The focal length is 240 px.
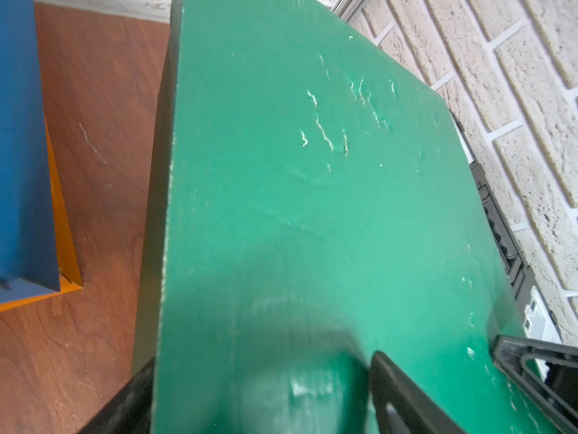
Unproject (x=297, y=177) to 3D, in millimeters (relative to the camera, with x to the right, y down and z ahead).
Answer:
(3, -17, 112)

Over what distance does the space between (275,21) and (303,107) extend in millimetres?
53

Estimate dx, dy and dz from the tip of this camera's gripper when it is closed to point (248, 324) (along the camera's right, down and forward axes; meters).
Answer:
(-0.006, -0.020, -0.015)

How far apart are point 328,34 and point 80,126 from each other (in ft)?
0.929

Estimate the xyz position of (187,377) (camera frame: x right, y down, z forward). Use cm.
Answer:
(-2.8, 4.1, 6.4)

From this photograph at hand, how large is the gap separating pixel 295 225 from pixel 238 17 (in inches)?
4.16

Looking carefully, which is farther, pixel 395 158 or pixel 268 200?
pixel 395 158

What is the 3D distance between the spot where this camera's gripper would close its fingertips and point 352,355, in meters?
0.033

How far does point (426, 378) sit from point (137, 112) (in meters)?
0.376

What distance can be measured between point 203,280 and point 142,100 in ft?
1.091

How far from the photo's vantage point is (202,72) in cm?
10.0

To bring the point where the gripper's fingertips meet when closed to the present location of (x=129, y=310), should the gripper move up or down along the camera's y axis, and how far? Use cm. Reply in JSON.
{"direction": "down", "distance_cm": 3.9}

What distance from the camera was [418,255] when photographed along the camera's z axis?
0.154 meters

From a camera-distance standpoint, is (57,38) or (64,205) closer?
(64,205)

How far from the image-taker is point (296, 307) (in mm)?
90

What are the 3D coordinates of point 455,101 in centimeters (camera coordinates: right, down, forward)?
(29.2, -19.1, 45.9)

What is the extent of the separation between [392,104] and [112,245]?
0.975 feet

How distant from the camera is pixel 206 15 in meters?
0.113

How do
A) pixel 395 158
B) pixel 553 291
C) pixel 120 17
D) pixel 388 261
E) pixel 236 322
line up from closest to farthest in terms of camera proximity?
pixel 236 322
pixel 388 261
pixel 395 158
pixel 120 17
pixel 553 291

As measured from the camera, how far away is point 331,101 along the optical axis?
14.9 cm

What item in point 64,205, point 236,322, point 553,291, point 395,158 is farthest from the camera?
point 553,291

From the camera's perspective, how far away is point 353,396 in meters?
0.094

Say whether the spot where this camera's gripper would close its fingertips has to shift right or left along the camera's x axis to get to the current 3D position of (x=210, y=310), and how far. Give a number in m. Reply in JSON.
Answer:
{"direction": "left", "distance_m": 0.017}

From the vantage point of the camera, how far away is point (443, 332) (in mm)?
144

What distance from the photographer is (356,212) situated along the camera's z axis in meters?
0.129

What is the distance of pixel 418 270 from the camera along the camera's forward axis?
0.148m

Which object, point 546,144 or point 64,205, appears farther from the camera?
point 546,144
